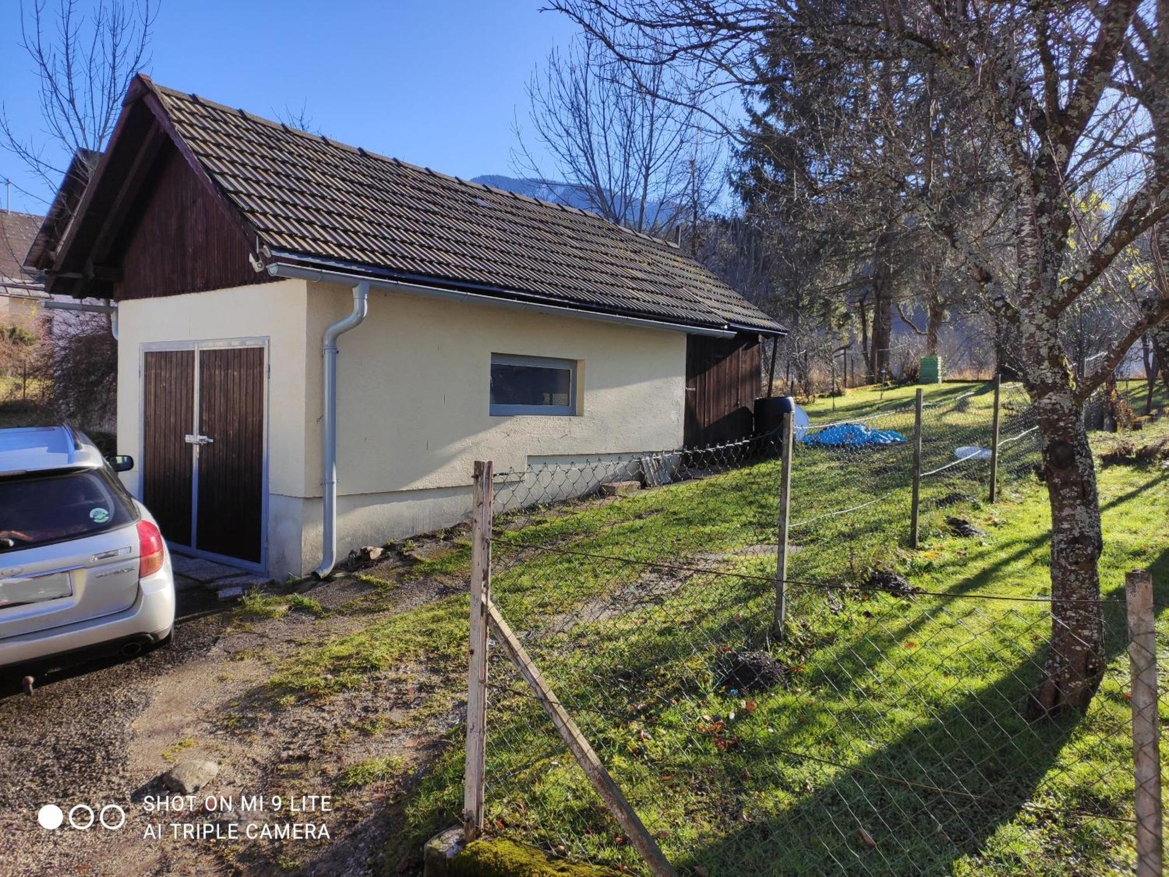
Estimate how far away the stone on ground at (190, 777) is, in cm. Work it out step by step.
Edge pixels: (167, 787), (216, 763)
Actual size ≈ 28.3 cm
Size in pixels = √((216 − 167)² + (787 − 763)²) = 55 px
Focal length ≈ 730 px
Depth = focal length × actual size / size in pixels = 730 × 28.3 / 55 = 375.6 cm
